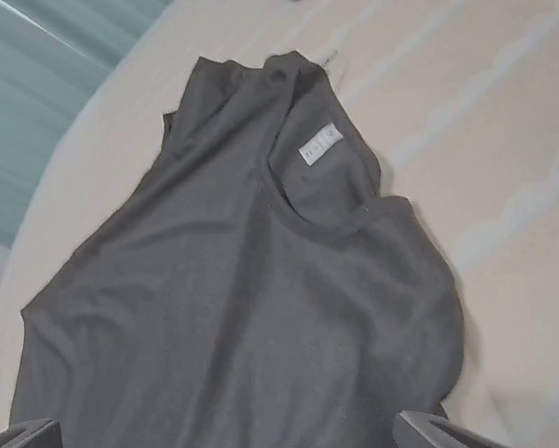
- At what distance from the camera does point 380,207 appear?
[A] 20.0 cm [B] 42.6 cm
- A
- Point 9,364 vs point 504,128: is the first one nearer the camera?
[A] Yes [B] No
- B
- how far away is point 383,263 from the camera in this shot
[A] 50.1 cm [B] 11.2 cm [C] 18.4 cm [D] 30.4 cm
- C
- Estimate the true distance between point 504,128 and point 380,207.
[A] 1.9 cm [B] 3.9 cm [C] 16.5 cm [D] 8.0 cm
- D
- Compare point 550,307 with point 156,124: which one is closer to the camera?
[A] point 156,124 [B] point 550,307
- B
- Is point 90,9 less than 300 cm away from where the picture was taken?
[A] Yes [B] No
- A
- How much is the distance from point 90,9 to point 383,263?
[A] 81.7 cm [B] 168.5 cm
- B
